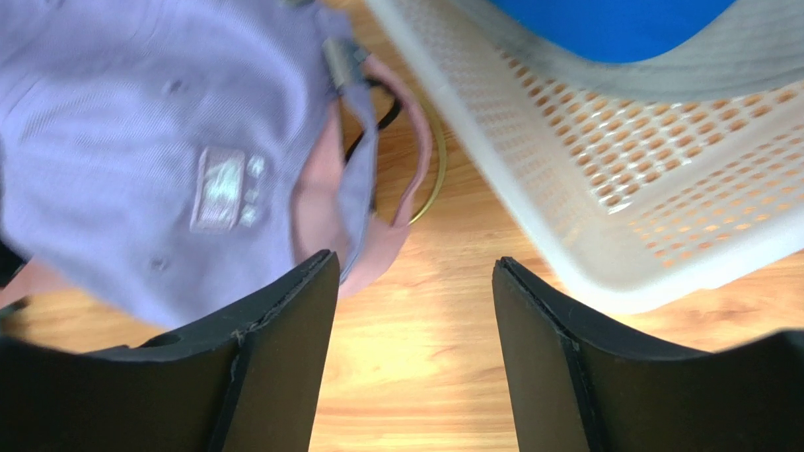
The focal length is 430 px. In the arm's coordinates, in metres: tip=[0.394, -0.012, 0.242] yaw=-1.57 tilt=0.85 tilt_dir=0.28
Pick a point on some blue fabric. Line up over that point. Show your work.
Blue fabric: pixel (618, 18)
Spot straight below the gripper: (496, 213)
Error right in the image ≈ 0.083 m
Error up in the image ≈ 0.126 m
Image right, in the arm's axes = (cos(yaw), sin(yaw)) = (cos(-1.57), sin(-1.57)) = (0.001, -1.000)
Image up, in the arm's axes = (-sin(yaw), cos(yaw)) = (1.000, 0.001)
Move = error right × image right + error up × image up = 0.083 × (0.001, -1.000) + 0.126 × (1.000, 0.001) = (0.126, -0.083) m
Goal = tip + move = (0.394, -0.012) + (0.126, -0.083) = (0.520, -0.095) m
Distance to move = √(0.126² + (-0.083)²) = 0.151 m
Lined up to begin with (within 0.02 m)? 0.151 ≥ 0.02, so no
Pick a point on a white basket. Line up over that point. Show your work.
White basket: pixel (664, 196)
Spot straight below the gripper: (496, 213)
Error right in the image ≈ 0.124 m
Error up in the image ≈ 0.015 m
Image right, in the arm's axes = (cos(yaw), sin(yaw)) = (cos(-1.57), sin(-1.57)) = (0.001, -1.000)
Image up, in the arm's axes = (-sin(yaw), cos(yaw)) = (1.000, 0.001)
Move = error right × image right + error up × image up = 0.124 × (0.001, -1.000) + 0.015 × (1.000, 0.001) = (0.015, -0.124) m
Goal = tip + move = (0.394, -0.012) + (0.015, -0.124) = (0.409, -0.136) m
Distance to move = √(0.015² + (-0.124)²) = 0.125 m
Lined up to begin with (within 0.02 m)? 0.125 ≥ 0.02, so no
